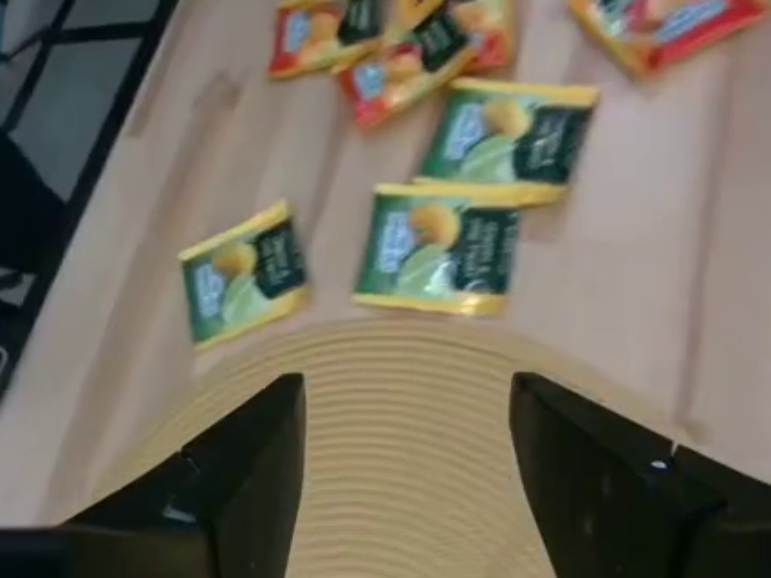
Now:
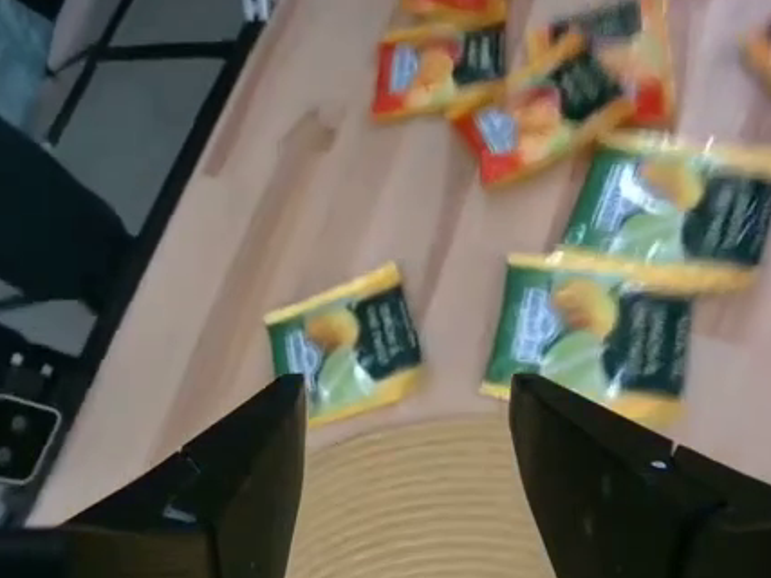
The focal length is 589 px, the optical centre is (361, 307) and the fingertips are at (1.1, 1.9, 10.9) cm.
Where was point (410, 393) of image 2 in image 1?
[297, 307]
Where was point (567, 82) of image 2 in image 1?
[427, 36]
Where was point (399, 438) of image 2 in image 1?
[289, 345]
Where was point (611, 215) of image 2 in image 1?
[458, 147]
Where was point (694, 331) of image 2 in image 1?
[518, 238]
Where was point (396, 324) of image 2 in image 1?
[286, 250]
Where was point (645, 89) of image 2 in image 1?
[488, 39]
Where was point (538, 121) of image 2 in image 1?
[404, 71]
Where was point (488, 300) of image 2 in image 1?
[360, 225]
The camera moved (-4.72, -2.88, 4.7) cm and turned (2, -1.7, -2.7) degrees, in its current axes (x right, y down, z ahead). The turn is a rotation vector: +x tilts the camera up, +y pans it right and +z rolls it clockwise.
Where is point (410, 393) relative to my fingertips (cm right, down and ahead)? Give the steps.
Same point in image 1: (297, 307)
Lens distortion: small
Corrected for the turn = (297, 307) rotated by (-2, 1.7, 2.7) degrees = (314, 325)
Shift in x = 314 − 410 = -96 px
Pixels from centre = 314 − 361 = -47 px
Depth = (focal length × move right − pixels from centre × move ahead) / shift = (589 × (-4.72) − (-47) × 4.7) / (-96) = (-2780.08 − (-220.9)) / (-96) = -2559.18 / (-96) = 26.7 cm
Right of the camera = (x − centre x) × depth / focal length = (410 − 361) × 26.7 / 589 = 2.2 cm
Down from the camera = (y − centre y) × depth / focal length = (393 − 307) × 26.7 / 589 = 3.9 cm
Offset = (right, down, depth) − fingertips = (2.2, 3.9, 26.7) − (1.1, 1.9, 10.9) = (1.1, 2.0, 15.8) cm
Is that point where the fingertips would close? no
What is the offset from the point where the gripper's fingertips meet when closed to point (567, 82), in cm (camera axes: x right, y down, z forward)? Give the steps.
Same point in image 1: (427, 36)
Lens distortion: small
Corrected for the turn = (427, 36) rotated by (-2, 1.7, 2.7) degrees = (456, 63)
Shift in x = 456 − 567 = -111 px
Pixels from centre = 456 − 361 = 95 px
Depth = (focal length × move right − pixels from centre × move ahead) / shift = (589 × (-4.72) − 95 × 4.7) / (-111) = (-2780.08 − 446.5) / (-111) = -3226.58 / (-111) = 29.1 cm
Right of the camera = (x − centre x) × depth / focal length = (567 − 361) × 29.1 / 589 = 10.2 cm
Down from the camera = (y − centre y) × depth / focal length = (82 − 307) × 29.1 / 589 = -11.1 cm
Offset = (right, down, depth) − fingertips = (10.2, -11.1, 29.1) − (1.1, 1.9, 10.9) = (9.1, -13.0, 18.2) cm
Is that point where the fingertips would close? no
